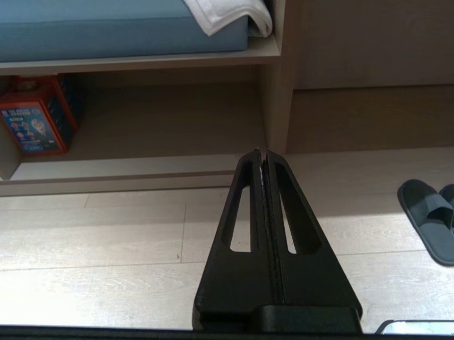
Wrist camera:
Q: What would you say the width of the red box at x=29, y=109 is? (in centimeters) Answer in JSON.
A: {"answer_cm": 15.9}
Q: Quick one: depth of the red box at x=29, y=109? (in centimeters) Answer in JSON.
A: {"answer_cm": 85.8}
